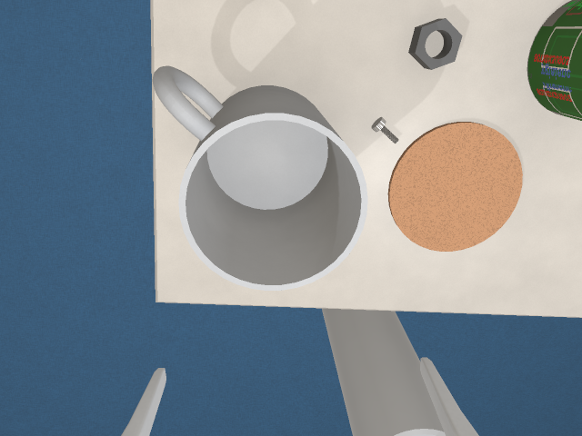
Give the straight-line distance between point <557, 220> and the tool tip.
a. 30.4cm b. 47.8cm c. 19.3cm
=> a. 30.4cm
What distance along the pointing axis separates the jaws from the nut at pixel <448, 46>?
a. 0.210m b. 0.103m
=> a. 0.210m
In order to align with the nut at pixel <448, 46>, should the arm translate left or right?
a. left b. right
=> b. right
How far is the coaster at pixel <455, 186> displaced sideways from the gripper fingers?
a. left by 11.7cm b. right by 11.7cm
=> b. right by 11.7cm
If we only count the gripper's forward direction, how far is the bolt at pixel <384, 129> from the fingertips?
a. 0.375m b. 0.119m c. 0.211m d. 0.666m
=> c. 0.211m
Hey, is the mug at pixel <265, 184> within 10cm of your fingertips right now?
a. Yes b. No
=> b. No
